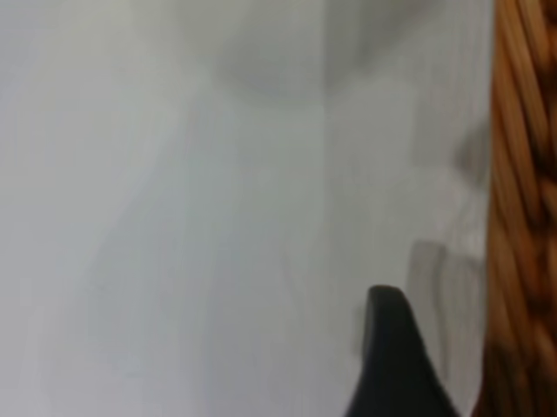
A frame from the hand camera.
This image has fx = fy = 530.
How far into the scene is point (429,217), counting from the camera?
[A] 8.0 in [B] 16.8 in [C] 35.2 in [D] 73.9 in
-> A
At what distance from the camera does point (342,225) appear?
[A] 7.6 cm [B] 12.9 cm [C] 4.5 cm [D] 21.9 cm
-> D
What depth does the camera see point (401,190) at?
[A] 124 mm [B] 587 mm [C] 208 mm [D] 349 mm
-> C
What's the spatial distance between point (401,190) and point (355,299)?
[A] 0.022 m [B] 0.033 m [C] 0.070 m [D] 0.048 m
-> D
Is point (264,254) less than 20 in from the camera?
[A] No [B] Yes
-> B
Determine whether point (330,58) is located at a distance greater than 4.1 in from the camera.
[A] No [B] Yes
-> B
